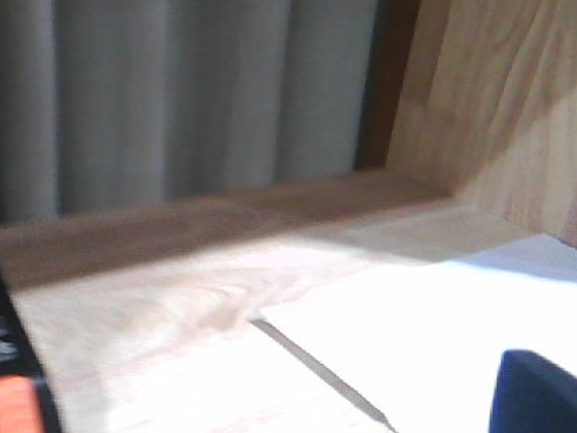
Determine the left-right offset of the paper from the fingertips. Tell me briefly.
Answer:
Roughly 103 mm right.
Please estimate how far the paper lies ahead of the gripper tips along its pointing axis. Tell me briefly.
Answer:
About 232 mm.
